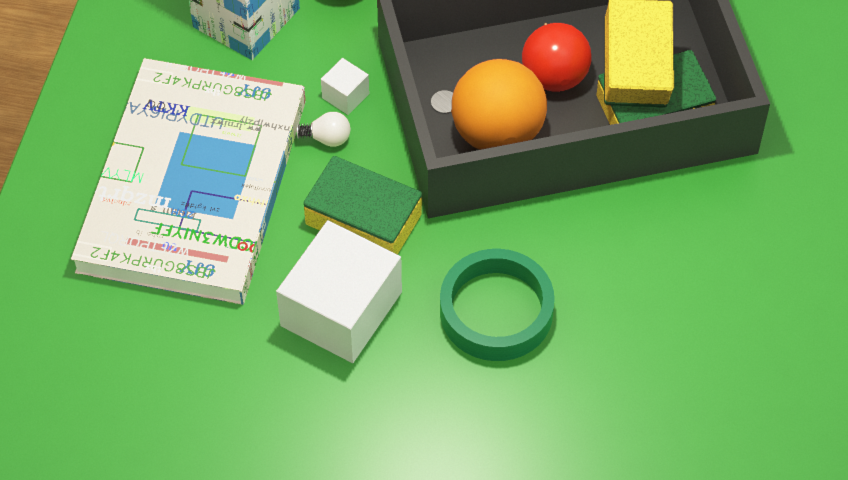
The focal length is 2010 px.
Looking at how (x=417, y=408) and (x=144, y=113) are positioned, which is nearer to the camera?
(x=417, y=408)

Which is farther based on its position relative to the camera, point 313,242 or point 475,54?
point 475,54

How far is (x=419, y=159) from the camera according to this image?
171.9cm

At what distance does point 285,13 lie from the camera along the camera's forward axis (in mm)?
1844

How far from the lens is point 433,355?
167.0 centimetres

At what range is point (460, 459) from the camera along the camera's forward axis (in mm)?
1618

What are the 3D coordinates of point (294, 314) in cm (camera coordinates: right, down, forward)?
(-10.6, 6.1, 165.2)

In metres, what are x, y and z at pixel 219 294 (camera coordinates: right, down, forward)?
(-0.172, 0.046, 1.694)

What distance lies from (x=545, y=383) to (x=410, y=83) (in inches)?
11.23

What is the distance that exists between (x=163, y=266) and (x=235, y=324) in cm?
7.8

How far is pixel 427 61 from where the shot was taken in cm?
182.9

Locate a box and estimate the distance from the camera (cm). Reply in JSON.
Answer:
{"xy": [339, 291], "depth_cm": 163.5}

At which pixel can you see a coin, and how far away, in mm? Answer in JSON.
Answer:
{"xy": [442, 101], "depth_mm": 1803}

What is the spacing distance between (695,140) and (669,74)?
0.061m

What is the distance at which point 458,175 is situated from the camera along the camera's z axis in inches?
66.78

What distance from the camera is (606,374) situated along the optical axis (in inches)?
65.34

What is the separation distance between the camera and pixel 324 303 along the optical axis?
162.9cm

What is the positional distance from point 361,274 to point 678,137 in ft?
1.000
